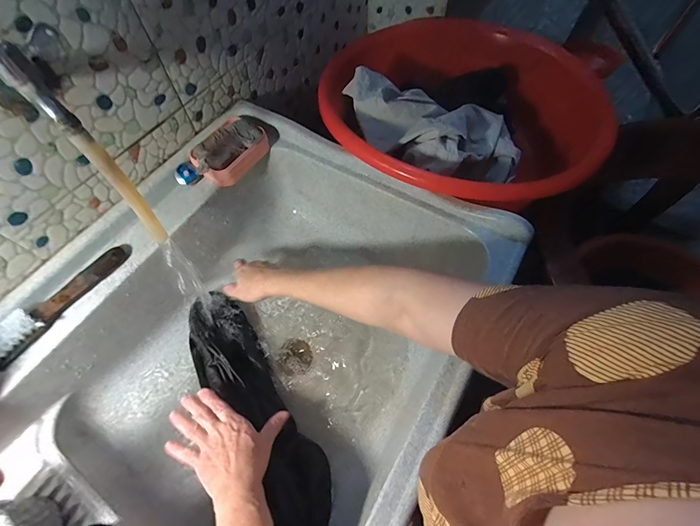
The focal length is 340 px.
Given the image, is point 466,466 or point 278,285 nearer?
point 466,466

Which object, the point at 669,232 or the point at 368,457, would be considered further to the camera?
the point at 669,232

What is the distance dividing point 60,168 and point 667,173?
101.8 centimetres

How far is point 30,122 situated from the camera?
384 mm

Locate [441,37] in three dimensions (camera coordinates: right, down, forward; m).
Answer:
(0.190, -0.465, 0.692)

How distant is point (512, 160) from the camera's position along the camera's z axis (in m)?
0.601

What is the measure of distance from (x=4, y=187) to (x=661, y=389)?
2.048 ft

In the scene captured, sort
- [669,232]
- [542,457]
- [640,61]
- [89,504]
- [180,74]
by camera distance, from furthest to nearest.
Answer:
[669,232] → [640,61] → [180,74] → [89,504] → [542,457]

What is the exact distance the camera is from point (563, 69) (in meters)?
0.624

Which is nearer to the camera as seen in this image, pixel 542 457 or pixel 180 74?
pixel 542 457

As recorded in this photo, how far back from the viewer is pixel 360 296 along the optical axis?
1.301 ft

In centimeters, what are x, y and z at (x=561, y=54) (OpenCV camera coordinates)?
(39.8, -39.1, 62.9)

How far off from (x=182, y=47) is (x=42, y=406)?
54.1 centimetres

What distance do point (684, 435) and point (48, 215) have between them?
25.35 inches

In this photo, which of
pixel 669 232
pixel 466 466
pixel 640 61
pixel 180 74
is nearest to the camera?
pixel 466 466

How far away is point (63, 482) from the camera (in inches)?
16.57

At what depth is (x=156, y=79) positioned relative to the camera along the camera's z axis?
48.3 cm

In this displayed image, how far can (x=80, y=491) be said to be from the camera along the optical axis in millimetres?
412

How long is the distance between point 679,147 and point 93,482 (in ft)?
3.507

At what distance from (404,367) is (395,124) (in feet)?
1.429

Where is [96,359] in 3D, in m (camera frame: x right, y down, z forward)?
(-0.380, 0.145, 0.502)

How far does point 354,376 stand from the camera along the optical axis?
1.943ft

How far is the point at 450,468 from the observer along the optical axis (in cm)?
26.8
